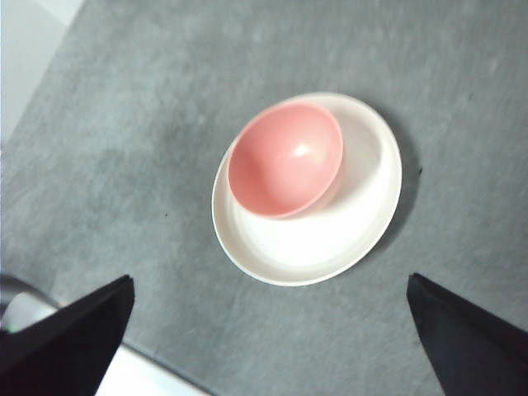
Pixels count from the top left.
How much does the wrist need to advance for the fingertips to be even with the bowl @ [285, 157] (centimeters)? For the fingertips to be even with the bowl @ [285, 157], the arm must advance 29.2 centimeters.
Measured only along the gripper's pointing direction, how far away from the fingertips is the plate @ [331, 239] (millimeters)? The remaining forward travel before the fingers are even with the plate @ [331, 239] is 207 millimeters.
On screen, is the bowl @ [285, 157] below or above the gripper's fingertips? In the photo, the bowl @ [285, 157] is above the gripper's fingertips.
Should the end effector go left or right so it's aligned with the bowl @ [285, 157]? To bring the tool in line with the bowl @ [285, 157], nudge it right.
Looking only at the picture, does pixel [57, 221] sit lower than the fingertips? No.
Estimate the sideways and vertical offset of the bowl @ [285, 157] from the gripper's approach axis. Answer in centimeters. The in-plane displacement from the gripper axis to the bowl @ [285, 157] amounts to 1.5 centimeters right and 3.6 centimeters down.
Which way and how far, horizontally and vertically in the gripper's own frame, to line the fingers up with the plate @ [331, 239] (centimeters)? The in-plane displacement from the gripper axis to the plate @ [331, 239] amounts to 5.6 centimeters right and 9.2 centimeters down.
